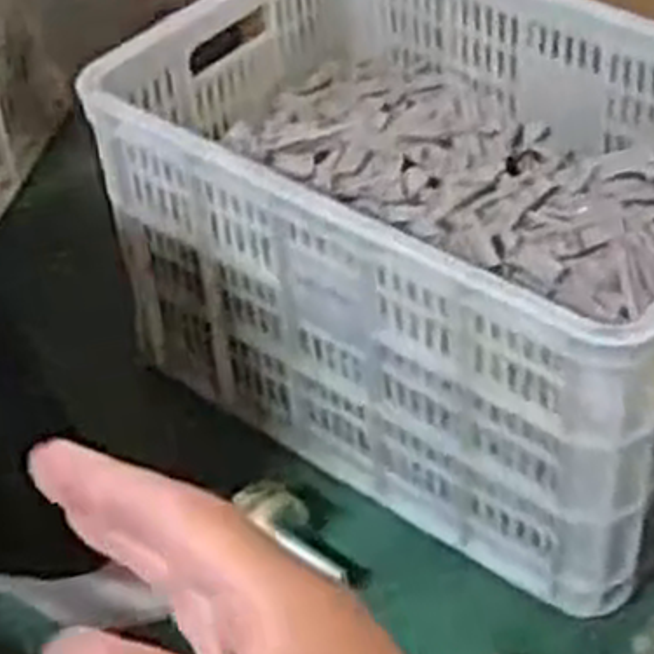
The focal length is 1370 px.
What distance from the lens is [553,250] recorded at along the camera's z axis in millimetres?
1084

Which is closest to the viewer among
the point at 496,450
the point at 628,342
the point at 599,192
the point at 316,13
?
the point at 628,342

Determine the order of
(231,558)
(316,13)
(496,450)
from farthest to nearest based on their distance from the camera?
(316,13), (496,450), (231,558)

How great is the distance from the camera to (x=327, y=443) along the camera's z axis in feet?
3.783

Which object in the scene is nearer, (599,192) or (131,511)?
(131,511)

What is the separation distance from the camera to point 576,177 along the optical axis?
1173 mm

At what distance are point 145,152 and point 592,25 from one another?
0.399 metres

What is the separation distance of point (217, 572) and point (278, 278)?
2.421 feet

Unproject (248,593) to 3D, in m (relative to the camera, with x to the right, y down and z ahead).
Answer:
(-0.019, 0.064, 0.338)

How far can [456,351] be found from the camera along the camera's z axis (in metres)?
0.978

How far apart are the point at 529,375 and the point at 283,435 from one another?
303mm

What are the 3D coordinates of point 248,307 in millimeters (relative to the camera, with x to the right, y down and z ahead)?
(-64, -16, 1131)

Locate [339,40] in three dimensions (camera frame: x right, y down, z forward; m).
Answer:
(0.011, -0.275, 1.307)

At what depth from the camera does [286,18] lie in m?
1.276

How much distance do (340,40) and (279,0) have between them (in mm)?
80

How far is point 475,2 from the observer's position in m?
1.224

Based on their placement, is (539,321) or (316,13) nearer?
(539,321)

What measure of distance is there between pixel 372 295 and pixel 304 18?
15.42 inches

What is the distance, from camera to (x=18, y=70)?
1.557 m

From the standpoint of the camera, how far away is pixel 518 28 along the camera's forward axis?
3.977ft

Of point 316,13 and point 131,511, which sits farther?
point 316,13

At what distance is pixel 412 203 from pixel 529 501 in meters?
0.280

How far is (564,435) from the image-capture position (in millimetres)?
944
